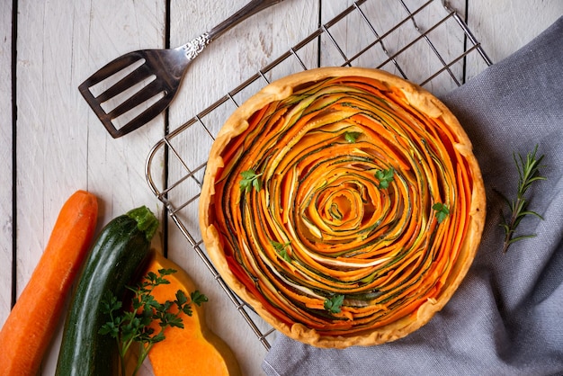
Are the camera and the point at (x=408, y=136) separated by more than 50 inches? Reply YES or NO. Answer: NO
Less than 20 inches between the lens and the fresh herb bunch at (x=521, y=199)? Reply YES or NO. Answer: NO
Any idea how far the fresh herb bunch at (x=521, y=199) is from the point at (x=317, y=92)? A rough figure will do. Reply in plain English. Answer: A string stretched from the fresh herb bunch at (x=521, y=199) to the point at (x=317, y=92) would measure 7 inches.
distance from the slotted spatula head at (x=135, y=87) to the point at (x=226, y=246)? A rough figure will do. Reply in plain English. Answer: In the real scene, the slotted spatula head at (x=135, y=87) and the point at (x=226, y=246) are separated by 7 inches, point to point.
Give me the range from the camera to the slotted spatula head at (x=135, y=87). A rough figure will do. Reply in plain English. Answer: The slotted spatula head at (x=135, y=87) lies at roughly 34 inches from the camera.
